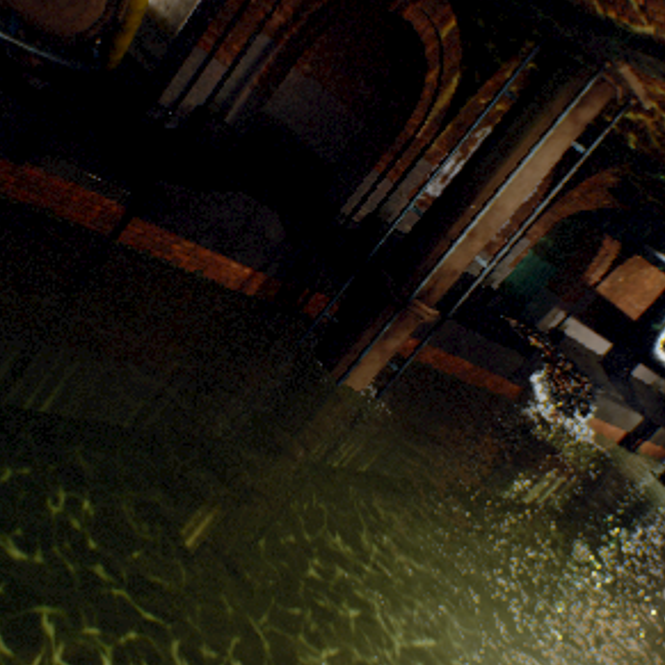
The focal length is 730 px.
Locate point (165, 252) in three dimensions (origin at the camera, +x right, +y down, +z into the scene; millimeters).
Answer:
(-2452, -1196, 10368)

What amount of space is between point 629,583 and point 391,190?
65.6 ft

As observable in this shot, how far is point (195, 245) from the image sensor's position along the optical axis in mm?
10585

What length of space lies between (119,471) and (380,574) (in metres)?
6.73

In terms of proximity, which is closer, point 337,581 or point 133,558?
point 133,558

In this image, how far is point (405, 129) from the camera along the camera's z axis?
1458 centimetres

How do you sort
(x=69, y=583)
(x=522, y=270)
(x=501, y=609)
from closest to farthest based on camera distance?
(x=69, y=583) < (x=501, y=609) < (x=522, y=270)

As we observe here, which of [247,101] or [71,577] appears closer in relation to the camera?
[71,577]

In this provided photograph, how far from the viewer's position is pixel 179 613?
11295mm

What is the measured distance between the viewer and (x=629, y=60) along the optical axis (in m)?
7.73

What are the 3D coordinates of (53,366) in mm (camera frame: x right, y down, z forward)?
(-4154, 468, 10610)

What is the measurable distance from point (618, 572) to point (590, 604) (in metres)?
5.71

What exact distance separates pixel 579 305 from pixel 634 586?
11.8 meters

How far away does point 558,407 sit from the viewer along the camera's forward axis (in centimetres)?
2157

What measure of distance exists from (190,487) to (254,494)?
64.3 inches

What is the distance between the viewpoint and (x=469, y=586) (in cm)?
1915

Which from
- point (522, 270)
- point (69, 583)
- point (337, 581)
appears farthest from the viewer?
point (522, 270)

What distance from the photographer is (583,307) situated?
23.2 metres

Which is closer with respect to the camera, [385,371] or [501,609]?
[385,371]

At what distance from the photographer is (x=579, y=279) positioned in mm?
22411

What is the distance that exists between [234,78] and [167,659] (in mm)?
8716

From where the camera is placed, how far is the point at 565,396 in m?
21.1

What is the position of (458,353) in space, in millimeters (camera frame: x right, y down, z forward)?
(2681, 352, 16522)
